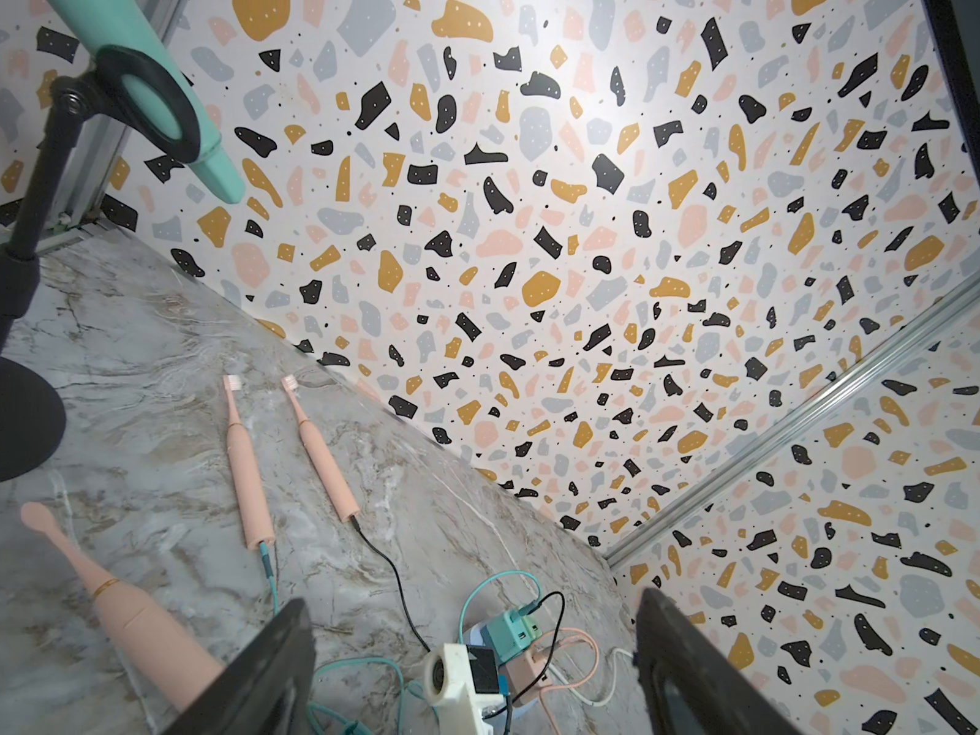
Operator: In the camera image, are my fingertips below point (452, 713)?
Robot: No.
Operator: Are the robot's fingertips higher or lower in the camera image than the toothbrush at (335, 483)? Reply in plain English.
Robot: In the camera image, the robot's fingertips appear lower than the toothbrush at (335, 483).
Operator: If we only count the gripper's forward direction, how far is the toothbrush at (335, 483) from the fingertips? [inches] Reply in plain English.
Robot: Along where the gripper points, the separation between its tips and the toothbrush at (335, 483) is 13.3 in.
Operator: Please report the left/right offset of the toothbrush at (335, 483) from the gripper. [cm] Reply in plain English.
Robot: To line the gripper up with the toothbrush at (335, 483), it needs to move 16.3 cm left.
